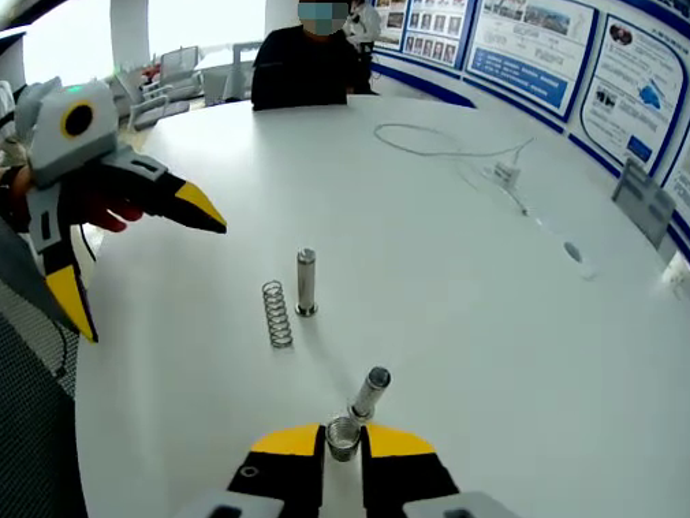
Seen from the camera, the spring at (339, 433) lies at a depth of 4 inches.
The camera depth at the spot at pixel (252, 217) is 11 inches.
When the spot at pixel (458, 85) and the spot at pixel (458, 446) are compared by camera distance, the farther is the spot at pixel (458, 85).
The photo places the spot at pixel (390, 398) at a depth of 7 inches.
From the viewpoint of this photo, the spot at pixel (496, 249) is 12 inches away.
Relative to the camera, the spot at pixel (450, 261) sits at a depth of 11 inches.
